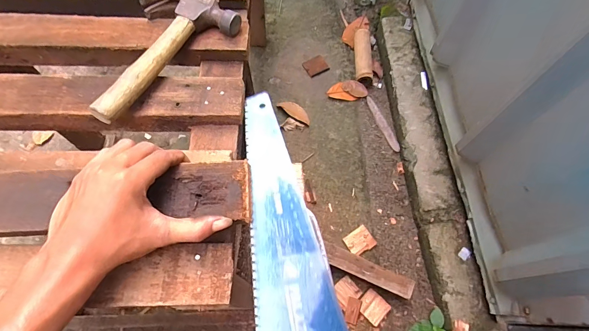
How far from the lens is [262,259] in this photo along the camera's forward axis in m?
0.316

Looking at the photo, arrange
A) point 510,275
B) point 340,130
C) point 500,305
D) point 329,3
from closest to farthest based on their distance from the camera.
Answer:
point 510,275, point 500,305, point 340,130, point 329,3

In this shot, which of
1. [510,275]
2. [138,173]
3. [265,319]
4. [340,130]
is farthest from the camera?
[340,130]

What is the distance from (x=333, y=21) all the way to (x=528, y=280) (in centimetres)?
88.3

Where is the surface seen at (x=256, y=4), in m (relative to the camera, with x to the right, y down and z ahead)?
(-0.102, -0.429, 0.884)

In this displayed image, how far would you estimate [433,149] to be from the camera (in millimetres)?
817

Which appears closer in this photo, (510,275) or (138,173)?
(138,173)

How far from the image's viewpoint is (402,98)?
0.883 metres

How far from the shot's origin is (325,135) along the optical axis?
88.9 centimetres

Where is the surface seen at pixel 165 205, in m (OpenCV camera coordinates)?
(-0.122, 0.038, 0.313)

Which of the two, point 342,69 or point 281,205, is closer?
point 281,205

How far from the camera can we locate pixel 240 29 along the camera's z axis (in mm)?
458

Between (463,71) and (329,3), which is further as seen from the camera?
(329,3)

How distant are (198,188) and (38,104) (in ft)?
0.804

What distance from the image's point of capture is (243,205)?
1.031ft

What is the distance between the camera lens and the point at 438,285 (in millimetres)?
706

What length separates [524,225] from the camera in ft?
1.794

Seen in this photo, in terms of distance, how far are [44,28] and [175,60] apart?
0.182 meters

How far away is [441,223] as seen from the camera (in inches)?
29.26

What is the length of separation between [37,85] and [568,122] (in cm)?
71.0

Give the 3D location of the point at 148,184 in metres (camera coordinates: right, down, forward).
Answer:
(-0.125, 0.016, 0.283)

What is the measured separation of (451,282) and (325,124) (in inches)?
18.96

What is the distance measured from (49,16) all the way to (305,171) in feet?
1.894
